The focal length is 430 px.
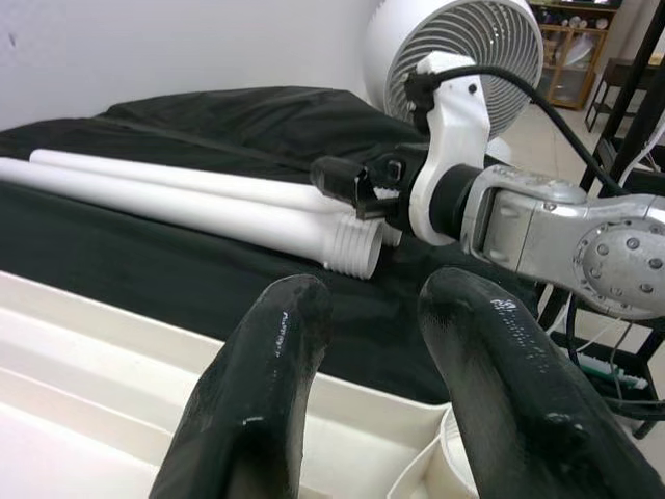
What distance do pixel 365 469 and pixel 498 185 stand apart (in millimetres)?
177

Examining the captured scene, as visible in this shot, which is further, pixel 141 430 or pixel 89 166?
pixel 89 166

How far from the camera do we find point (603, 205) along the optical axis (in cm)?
22.2

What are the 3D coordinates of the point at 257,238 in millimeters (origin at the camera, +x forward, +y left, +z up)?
(377, 71, 8)

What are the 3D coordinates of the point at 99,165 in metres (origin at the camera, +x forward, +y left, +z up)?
(0.459, 0.260, 0.090)

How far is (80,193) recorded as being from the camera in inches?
17.34

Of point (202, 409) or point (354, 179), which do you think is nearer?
point (202, 409)

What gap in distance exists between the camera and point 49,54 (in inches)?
22.21

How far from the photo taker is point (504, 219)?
24.7 centimetres

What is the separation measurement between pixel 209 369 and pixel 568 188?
0.230 m

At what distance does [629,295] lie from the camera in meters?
0.216

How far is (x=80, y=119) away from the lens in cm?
62.9

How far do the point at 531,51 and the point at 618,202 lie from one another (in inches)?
19.58

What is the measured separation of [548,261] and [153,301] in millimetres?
284

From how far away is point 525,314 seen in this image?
2.85 inches

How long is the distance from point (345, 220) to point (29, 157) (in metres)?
0.440

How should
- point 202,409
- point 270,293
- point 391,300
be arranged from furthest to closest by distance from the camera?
point 391,300
point 270,293
point 202,409

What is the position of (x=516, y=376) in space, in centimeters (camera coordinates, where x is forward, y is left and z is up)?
(6.1, -2.6, -1.9)

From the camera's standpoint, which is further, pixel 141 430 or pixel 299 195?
pixel 299 195

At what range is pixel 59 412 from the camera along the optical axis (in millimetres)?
247

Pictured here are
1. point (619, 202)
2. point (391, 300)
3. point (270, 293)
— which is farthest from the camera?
point (391, 300)

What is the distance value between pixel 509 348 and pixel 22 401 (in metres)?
0.296

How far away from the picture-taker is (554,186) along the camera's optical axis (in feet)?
0.775
